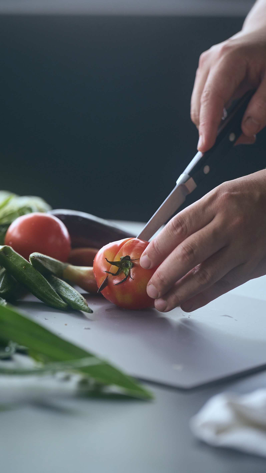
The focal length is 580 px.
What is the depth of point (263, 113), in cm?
67.0
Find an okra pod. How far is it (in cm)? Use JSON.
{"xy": [65, 271], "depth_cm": 62.8}
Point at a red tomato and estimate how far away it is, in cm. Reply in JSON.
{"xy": [136, 273], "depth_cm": 53.5}
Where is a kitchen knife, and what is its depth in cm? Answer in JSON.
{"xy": [201, 165], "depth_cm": 63.1}
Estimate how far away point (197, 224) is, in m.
0.509
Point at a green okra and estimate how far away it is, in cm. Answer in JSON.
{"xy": [69, 294], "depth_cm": 54.9}
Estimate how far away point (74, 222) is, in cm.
76.7
